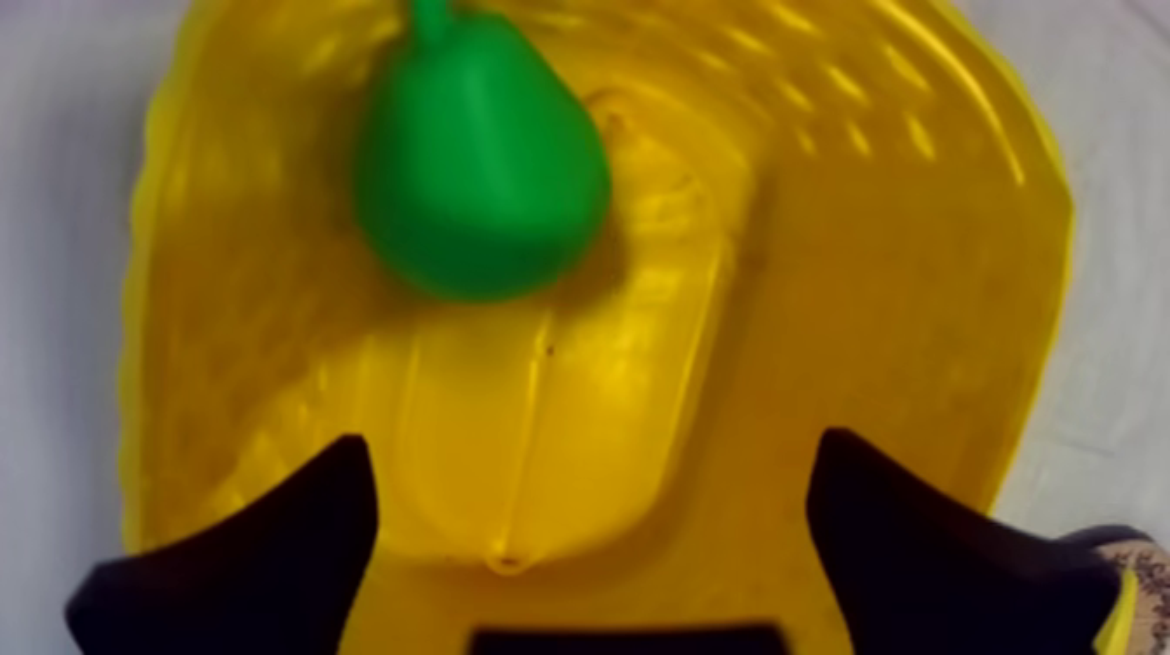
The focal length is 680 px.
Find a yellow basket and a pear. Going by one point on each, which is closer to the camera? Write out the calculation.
Yellow basket: pixel (813, 288), depth ~ 19.8 cm
Pear: pixel (481, 173), depth ~ 15.0 cm
Compare the depths: 15.0 < 19.8
Closer to the camera: pear
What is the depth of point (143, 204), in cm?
10.0
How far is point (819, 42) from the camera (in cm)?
14.1
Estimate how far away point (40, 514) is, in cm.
21.8
